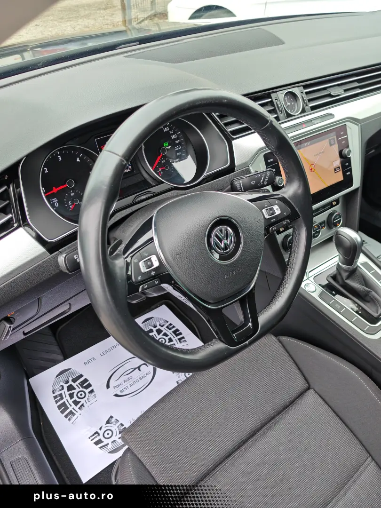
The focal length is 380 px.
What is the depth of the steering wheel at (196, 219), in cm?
53.3
